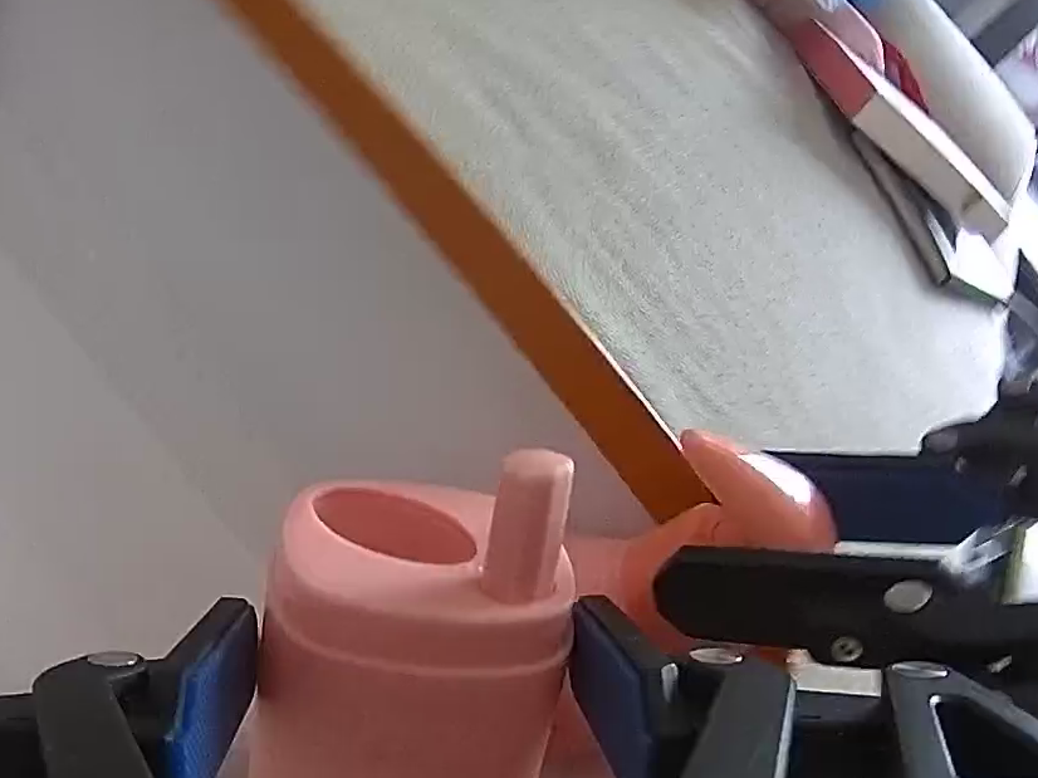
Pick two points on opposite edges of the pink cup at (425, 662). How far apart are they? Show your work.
Actual size ≈ 4.1 cm
Edge pixels: (260, 648), (563, 675)
Size in pixels = sqrt((563 - 260)^2 + (675 - 648)^2) = 304 px
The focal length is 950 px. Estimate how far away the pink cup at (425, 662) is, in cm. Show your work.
Depth = focal length * actual size / size in pixels = 950 * 4.1 / 304 = 12.8 cm
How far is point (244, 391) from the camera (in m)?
0.243
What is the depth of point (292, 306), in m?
0.225
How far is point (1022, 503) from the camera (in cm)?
15.6
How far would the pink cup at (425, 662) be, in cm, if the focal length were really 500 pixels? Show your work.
Depth = focal length * actual size / size in pixels = 500 * 4.1 / 304 = 6.7 cm
